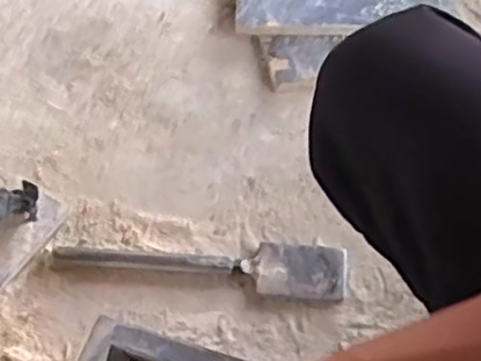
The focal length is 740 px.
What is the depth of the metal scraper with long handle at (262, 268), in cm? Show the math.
Endpoints: (50, 255), (346, 278)
True span: about 30.9 cm
Span in pixels = sqrt((346 - 50)^2 + (278 - 255)^2) = 297 px
Distance from the camera = focal length * true span / span in pixels = 740 * 30.9 / 297 = 77.0 cm
